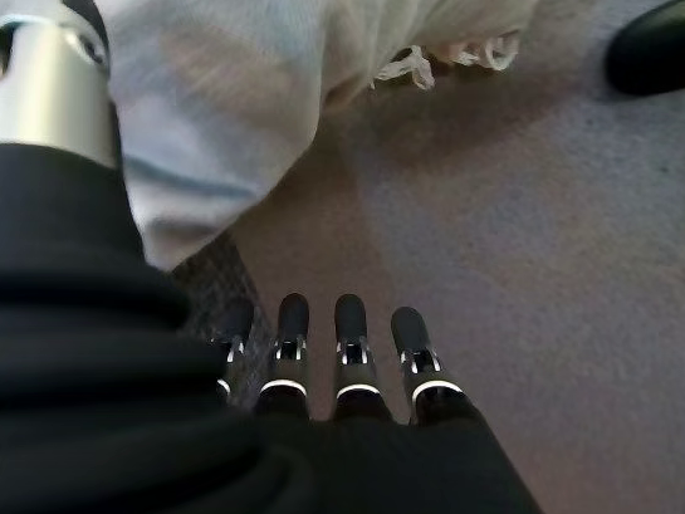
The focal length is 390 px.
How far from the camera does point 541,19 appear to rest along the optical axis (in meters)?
0.364

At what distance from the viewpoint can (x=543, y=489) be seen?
0.616 m

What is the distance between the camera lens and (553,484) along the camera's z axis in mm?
610

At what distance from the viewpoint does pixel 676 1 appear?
0.326 m

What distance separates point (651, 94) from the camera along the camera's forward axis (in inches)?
14.37

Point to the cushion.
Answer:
[225,57]
